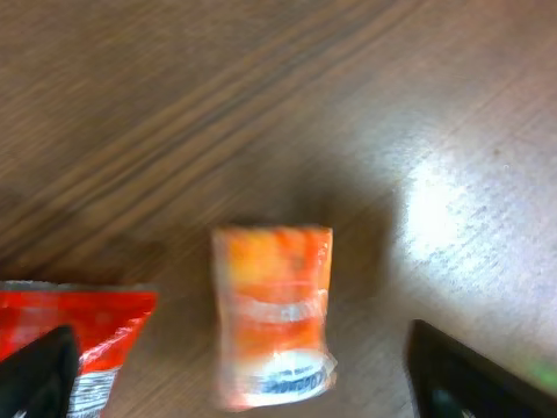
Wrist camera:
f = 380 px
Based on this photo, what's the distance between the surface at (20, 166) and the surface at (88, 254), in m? 0.047 metres
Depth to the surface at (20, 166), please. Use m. 0.148 metres
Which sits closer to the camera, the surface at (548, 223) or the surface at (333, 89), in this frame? the surface at (333, 89)
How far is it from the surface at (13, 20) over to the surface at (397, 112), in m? 0.189 metres
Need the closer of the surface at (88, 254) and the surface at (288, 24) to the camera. the surface at (88, 254)
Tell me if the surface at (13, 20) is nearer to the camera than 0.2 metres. yep
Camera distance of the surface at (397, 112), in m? 0.216 metres
